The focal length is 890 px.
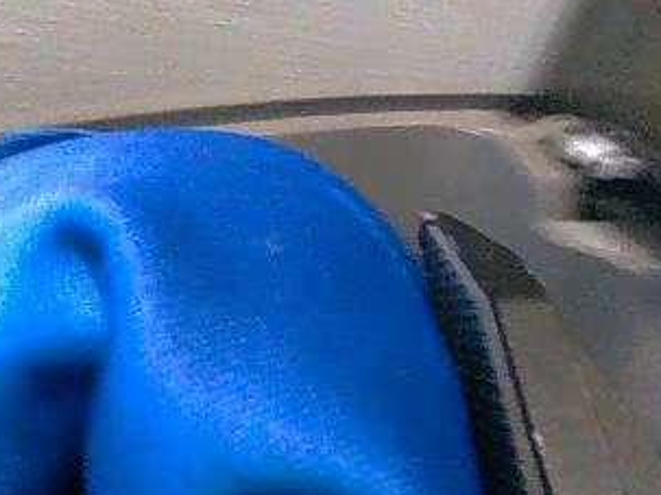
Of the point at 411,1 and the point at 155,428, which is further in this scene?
the point at 411,1

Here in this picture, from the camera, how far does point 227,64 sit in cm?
50.1

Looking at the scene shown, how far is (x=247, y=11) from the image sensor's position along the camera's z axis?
1.607ft

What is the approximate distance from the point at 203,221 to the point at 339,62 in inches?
18.52

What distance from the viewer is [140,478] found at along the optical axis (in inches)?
2.50

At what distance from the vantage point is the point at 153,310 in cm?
6.4

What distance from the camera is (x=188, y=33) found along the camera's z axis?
482 mm

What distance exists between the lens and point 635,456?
0.249 ft

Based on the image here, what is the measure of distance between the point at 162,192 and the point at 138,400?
17 millimetres

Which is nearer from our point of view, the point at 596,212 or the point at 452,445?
the point at 452,445

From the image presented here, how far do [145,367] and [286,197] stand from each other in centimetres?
2.3

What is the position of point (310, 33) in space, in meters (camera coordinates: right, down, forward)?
(-0.012, -0.126, 0.512)

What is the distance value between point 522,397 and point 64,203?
0.040 meters

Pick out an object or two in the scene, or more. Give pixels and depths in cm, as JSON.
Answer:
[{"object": "blue garment", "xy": [208, 380], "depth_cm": 6.4}]

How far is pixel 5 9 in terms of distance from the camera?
1.436ft

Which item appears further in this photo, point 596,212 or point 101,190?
point 596,212

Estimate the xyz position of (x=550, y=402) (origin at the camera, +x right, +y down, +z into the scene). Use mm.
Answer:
(18, 12, 76)

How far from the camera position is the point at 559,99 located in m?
0.384
